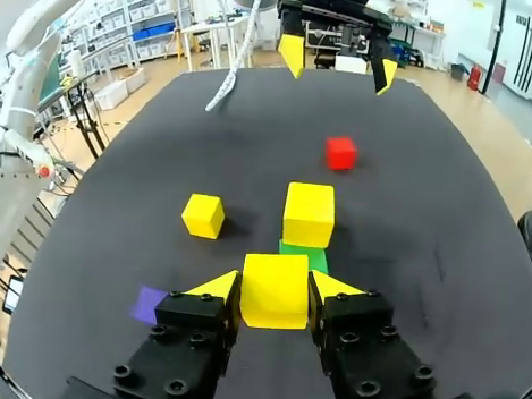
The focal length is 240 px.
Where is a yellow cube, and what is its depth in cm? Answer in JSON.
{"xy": [310, 201], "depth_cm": 14.4}
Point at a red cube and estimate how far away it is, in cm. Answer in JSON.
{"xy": [339, 149], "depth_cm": 28.5}
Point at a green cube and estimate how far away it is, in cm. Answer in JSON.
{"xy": [317, 256], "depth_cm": 15.1}
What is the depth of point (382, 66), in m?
0.211
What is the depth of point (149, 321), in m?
0.138
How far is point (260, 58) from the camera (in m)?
3.179
